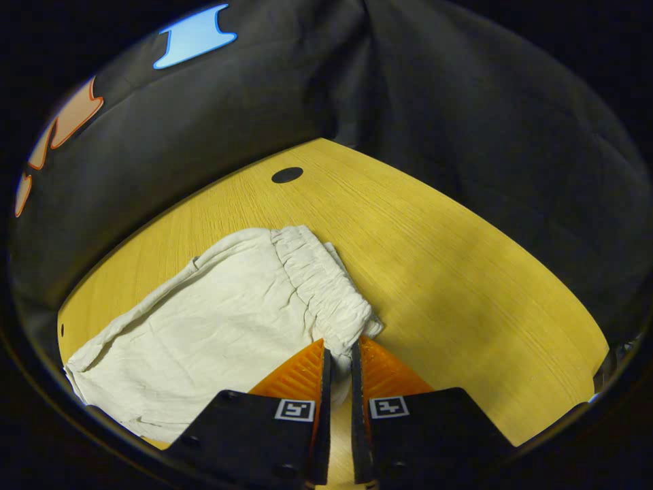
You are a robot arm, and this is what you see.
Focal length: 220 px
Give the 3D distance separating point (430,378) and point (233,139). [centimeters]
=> 48.0
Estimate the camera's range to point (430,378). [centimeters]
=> 11.2
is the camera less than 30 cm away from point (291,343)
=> yes
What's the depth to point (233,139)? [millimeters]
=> 345
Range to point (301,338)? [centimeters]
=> 14.4
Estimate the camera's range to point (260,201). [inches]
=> 11.6
